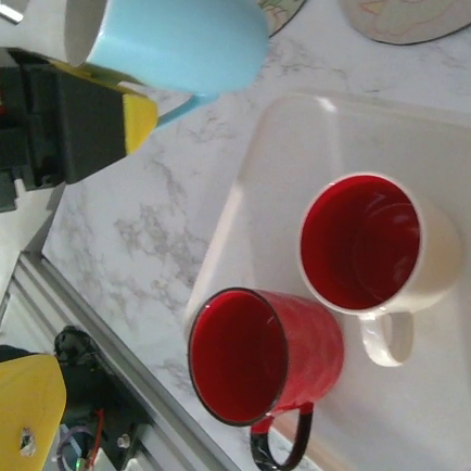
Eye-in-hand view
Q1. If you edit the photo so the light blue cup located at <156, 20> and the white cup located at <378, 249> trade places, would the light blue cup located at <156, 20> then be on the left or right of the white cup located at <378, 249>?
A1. right

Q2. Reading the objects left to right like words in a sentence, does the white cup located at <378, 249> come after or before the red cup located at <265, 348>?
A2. after

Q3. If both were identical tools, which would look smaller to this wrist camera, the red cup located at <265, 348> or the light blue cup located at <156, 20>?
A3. the red cup

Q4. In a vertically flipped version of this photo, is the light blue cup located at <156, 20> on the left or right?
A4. left

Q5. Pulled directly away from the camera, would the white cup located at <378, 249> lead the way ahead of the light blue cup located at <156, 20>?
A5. yes

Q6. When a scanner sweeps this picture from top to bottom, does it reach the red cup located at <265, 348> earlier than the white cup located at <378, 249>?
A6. no

